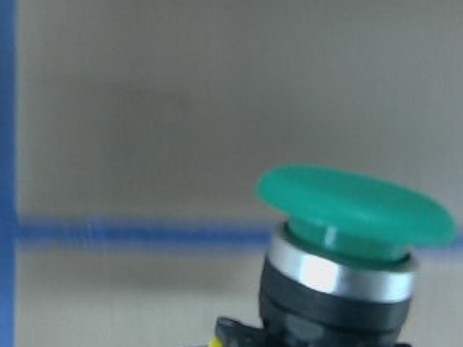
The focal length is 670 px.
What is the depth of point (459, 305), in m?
0.27
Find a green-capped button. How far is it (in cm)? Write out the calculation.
Location: (362, 219)
Edges: (259, 195), (446, 242)
Size in pixels = sqrt((446 - 259)^2 + (242 - 195)^2) = 193 px
Physical size: about 4.0 cm
Distance from the camera = focal length * physical size / size in pixels = 670 * 4.0 / 193 = 13.9 cm
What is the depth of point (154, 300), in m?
0.26
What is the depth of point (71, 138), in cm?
25.3
